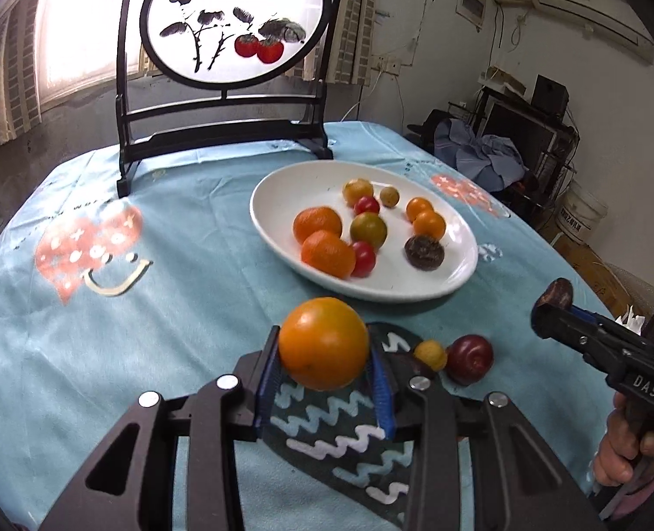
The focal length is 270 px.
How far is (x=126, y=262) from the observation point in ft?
0.690

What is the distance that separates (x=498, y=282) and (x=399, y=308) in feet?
0.482

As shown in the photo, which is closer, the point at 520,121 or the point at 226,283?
the point at 226,283

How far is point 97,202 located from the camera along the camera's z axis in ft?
0.880

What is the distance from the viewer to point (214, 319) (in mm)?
192

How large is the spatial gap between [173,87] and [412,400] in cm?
109.8

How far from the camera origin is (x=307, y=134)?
0.460m

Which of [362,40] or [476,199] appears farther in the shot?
[362,40]

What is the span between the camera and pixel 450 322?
227mm

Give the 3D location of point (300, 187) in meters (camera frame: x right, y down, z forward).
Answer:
(-0.034, -0.101, 0.336)

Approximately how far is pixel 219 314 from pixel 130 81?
1.007m

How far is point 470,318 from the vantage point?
233mm

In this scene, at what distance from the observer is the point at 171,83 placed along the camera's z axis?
0.681 metres

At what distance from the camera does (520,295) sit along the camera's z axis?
261mm

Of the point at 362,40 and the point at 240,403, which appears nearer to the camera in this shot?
the point at 240,403

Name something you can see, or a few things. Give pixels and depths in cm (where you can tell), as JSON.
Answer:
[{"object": "light blue cloth", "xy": [170, 249], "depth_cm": 23.4}, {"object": "white oval plate", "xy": [278, 197], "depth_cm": 30.6}, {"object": "orange tomato", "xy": [324, 343], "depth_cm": 9.7}, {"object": "small yellow fruit", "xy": [429, 354], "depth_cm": 17.9}, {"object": "black-framed round painted screen", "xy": [230, 36]}, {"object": "dark red plum", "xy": [471, 359], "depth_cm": 16.6}]

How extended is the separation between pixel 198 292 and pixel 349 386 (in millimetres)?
143

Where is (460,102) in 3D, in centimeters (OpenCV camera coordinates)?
(78.8, -96.0, 121.9)
